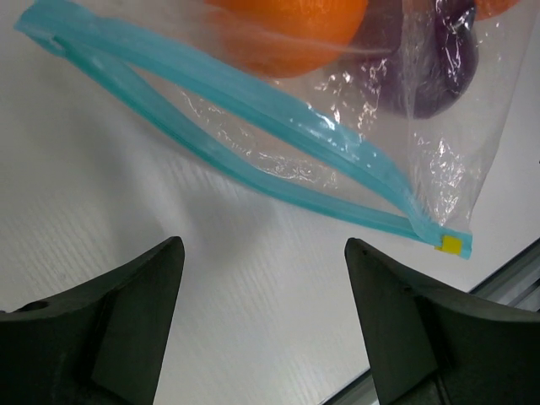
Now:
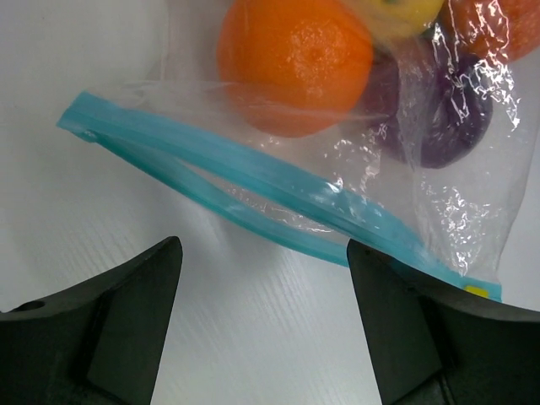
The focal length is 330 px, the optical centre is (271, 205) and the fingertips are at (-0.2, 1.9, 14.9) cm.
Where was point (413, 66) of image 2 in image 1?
[414, 7]
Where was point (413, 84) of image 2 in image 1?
[414, 23]
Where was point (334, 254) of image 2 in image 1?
[318, 204]
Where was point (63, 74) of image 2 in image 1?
out of view
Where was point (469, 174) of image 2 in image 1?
[455, 124]
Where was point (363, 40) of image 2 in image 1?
out of view
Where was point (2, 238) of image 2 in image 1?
out of view
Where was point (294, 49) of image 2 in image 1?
out of view
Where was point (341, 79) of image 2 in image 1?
[340, 7]
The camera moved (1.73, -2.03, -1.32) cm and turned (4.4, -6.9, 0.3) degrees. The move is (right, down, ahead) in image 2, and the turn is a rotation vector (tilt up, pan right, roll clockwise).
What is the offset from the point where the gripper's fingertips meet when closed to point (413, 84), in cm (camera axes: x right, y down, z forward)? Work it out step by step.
In image 1: (414, 23)
Lens distortion: small
Corrected for the turn = (414, 23) rotated by (-4.4, 6.9, -0.3) degrees = (456, 44)
Shift in x = 456 - 413 = 43 px
Pixels from centre = 456 - 271 = 185 px
Depth = (focal length * move right - pixels from centre * move ahead) / shift = (330 * 1.73 - 185 * (-1.32)) / 43 = (570.9 - (-244.2)) / 43 = 815.1 / 43 = 19.0 cm
Right of the camera = (x - centre x) * depth / focal length = (413 - 271) * 19.0 / 330 = 8.2 cm
Down from the camera = (y - centre y) * depth / focal length = (84 - 205) * 19.0 / 330 = -7.0 cm
Offset = (right, down, depth) - fingertips = (8.2, -7.0, 19.0) - (-0.2, 1.9, 14.9) = (8.4, -8.9, 4.1) cm
Between the fingers? no
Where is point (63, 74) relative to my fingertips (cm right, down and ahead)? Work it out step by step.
In image 1: out of view, so can't triangulate
Estimated depth ≈ 17.7 cm
Right of the camera ≈ -11.3 cm
Down from the camera ≈ -7.1 cm
Offset = (right, down, depth) - fingertips = (-11.3, -7.1, 17.7) - (-0.2, 1.9, 14.9) = (-11.1, -9.0, 2.8) cm
Between the fingers? no
